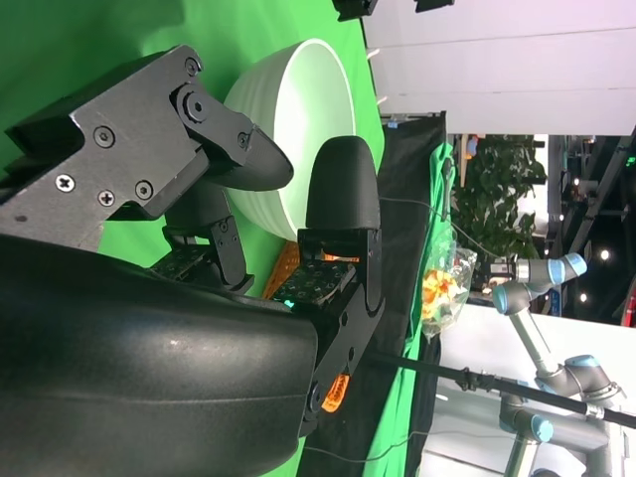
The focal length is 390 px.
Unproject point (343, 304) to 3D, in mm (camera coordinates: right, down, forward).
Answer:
(6, 19, 110)

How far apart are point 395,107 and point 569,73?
102.6 cm

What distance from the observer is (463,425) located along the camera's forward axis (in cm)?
163.0

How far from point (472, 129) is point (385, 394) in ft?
7.24

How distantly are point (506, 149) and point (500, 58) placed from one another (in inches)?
96.99

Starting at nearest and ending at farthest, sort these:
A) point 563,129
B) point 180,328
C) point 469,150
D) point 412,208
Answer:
1. point 180,328
2. point 412,208
3. point 563,129
4. point 469,150

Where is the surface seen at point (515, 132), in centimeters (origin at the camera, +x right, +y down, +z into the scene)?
(126.9, -69.2, 252.9)

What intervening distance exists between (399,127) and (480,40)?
1.27 meters

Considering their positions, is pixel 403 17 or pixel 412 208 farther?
pixel 403 17

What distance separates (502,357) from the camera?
1.88 metres

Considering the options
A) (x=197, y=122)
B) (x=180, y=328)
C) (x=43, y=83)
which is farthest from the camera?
(x=43, y=83)

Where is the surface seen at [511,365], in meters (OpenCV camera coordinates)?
(0.910, 0.618, 1.851)

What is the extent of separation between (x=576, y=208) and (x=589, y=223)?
0.905ft

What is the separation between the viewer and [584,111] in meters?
2.27

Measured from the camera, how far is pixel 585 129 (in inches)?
93.23

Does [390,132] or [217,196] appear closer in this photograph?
[217,196]

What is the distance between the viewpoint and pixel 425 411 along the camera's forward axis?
48.93 inches

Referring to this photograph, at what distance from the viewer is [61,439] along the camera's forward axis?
4.9 centimetres

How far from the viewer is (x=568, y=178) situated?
570.3 cm

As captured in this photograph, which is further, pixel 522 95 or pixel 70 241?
pixel 522 95

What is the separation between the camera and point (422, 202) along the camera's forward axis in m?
1.14

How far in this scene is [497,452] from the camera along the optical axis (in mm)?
1724

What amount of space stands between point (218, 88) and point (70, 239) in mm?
337
